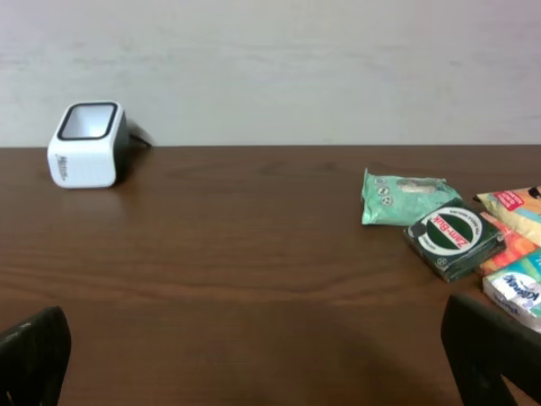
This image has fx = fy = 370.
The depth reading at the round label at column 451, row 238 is 35.9 centimetres.
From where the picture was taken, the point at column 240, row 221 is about 43.3 centimetres away.
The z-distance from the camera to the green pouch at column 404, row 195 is 42.1 centimetres.
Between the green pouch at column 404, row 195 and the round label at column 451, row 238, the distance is 7.8 centimetres.
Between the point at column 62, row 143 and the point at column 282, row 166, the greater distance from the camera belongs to the point at column 282, row 166.
